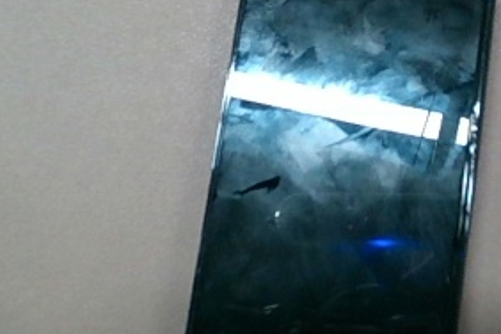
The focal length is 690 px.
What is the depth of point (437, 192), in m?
0.187
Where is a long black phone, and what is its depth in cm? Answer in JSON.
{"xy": [336, 251], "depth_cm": 18.7}
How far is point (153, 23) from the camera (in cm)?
21.0
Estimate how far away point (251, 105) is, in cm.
19.6
